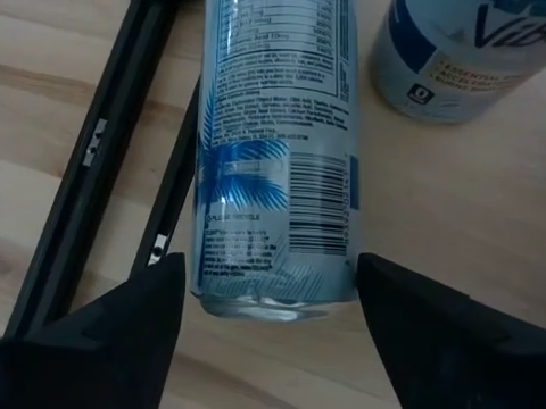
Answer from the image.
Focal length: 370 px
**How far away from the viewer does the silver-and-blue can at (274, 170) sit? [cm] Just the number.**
10.4

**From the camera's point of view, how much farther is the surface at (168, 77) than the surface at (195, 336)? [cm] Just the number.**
3.7

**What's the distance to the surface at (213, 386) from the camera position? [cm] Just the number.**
15.9

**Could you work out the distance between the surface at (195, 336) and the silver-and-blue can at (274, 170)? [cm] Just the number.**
9.6

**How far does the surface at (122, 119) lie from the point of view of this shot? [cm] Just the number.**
18.8

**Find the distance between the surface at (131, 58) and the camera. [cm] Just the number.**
19.2

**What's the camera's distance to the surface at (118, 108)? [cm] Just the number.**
18.7

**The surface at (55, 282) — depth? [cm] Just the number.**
17.6

